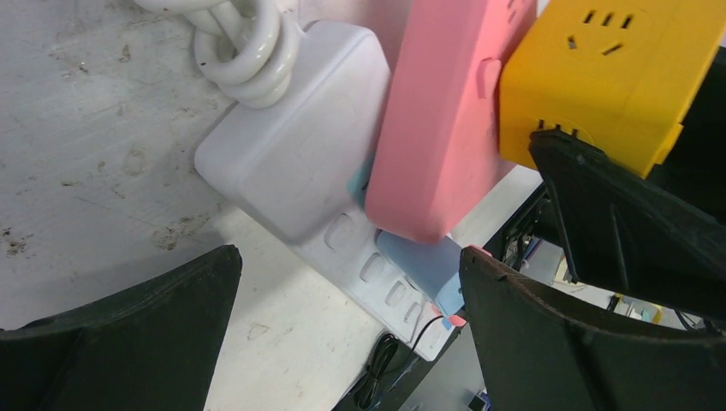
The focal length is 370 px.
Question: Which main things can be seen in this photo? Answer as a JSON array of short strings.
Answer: ["black gripper fingers", "yellow socket adapter", "pink block-shaped adapter", "white block-shaped object", "coiled white cord", "light blue block-shaped object", "thin black cable", "scuffed white surface"]

Question: How far off is the pink adapter seen at x=446, y=128 from whoever took this picture?
Answer: 0.133 metres, roughly.

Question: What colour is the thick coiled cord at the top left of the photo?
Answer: The coiled cord is white.

Question: depth check: the spot at pixel x=345, y=350 vs the spot at pixel x=346, y=122, which is farther
Answer: It would be the spot at pixel x=345, y=350.

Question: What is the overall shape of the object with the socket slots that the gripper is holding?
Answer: It is a box-like block with rounded edges.

